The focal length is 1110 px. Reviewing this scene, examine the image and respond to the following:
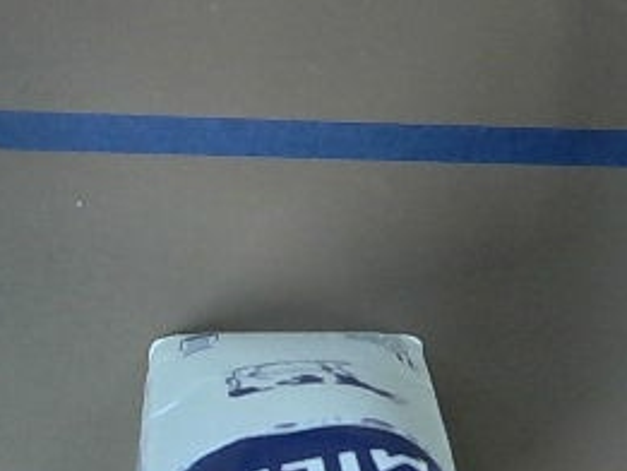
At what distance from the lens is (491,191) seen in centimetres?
30.4

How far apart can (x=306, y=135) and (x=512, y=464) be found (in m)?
0.115

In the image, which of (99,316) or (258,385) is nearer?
(258,385)

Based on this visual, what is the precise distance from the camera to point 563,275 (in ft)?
1.018

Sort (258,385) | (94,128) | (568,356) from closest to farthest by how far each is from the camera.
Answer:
1. (258,385)
2. (94,128)
3. (568,356)

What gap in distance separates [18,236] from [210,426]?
0.105m

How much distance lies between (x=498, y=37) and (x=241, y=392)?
0.122 metres

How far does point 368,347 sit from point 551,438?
0.072 m

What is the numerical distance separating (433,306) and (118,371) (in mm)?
90

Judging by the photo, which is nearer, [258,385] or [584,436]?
[258,385]

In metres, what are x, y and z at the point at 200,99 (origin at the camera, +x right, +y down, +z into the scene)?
(-0.029, -0.035, 0.293)

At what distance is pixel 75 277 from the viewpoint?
0.991 feet

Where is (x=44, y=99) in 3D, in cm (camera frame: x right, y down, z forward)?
(-6.9, -3.5, 29.1)

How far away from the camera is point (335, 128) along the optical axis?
0.297m

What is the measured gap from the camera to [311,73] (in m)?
0.293

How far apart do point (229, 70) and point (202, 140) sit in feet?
0.064

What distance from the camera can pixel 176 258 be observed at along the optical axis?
0.993 feet

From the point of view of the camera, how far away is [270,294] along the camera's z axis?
306mm

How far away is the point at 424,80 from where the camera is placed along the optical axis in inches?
11.63

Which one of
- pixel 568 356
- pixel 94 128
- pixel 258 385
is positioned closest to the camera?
pixel 258 385

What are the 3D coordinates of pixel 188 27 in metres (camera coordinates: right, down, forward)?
(-0.032, -0.053, 0.289)

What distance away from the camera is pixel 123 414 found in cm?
31.2

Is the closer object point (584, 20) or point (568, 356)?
point (584, 20)
